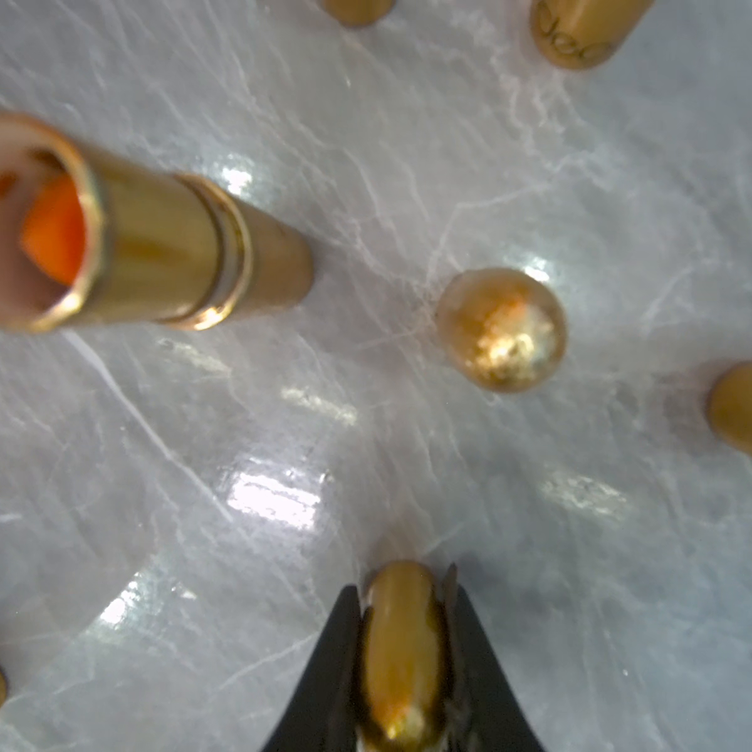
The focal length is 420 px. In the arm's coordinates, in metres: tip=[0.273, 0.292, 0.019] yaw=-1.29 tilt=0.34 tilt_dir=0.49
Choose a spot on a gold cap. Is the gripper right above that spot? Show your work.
Gold cap: pixel (403, 650)
Going straight down, the gripper lands at: (406, 607)
Offset right in the image ≈ 0.000 m
Offset up in the image ≈ 0.004 m
Image right, in the arm's axes = (cos(yaw), sin(yaw)) = (cos(-1.29), sin(-1.29)) = (0.277, -0.961)
Image up, in the arm's axes = (-sin(yaw), cos(yaw)) = (0.961, 0.277)
Move = offset right · image right + offset up · image up = 0.000 · (0.277, -0.961) + 0.004 · (0.961, 0.277) = (0.004, 0.001) m
New position = tip + move = (0.273, 0.292) + (0.004, 0.001) = (0.277, 0.293) m
Length of the move = √(0.004² + 0.001²) = 0.004 m
Lined up (within 0.02 m)? 0.004 < 0.02, so yes
